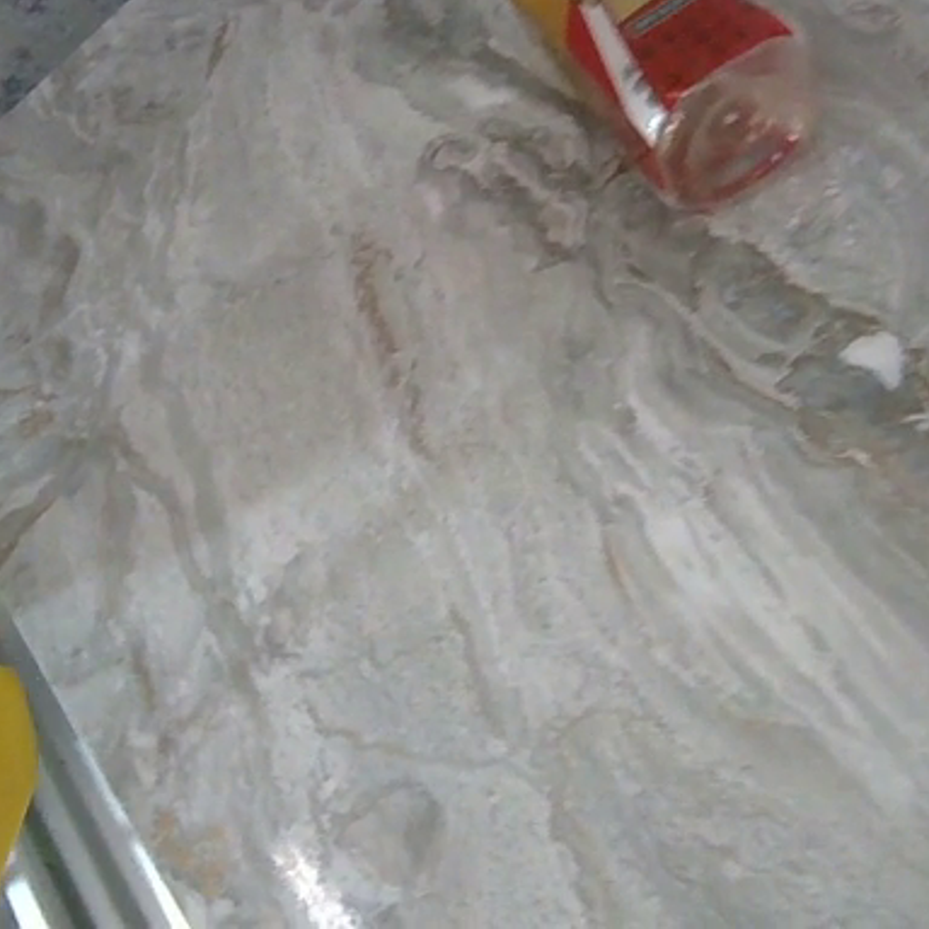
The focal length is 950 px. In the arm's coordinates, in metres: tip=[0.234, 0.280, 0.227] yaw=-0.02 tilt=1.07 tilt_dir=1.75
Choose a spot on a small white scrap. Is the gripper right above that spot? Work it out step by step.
Small white scrap: at (879, 354)
Spot straight below the gripper: (762, 880)
Offset right in the picture ≈ 0.065 m
Offset up in the picture ≈ 0.151 m
Picture right, in the arm's axes = (cos(yaw), sin(yaw)) = (cos(-0.02), sin(-0.02)) = (1.000, -0.020)
Picture up, in the arm's axes = (-sin(yaw), cos(yaw)) = (0.020, 1.000)
Move = offset right · picture right + offset up · picture up = 0.065 · (1.000, -0.020) + 0.151 · (0.020, 1.000) = (0.068, 0.150) m
Target = tip + move = (0.234, 0.280) + (0.068, 0.150) = (0.302, 0.430) m
Distance to move = √(0.068² + 0.150²) = 0.165 m
Lined up (within 0.02 m)? 0.165 ≥ 0.02, so no
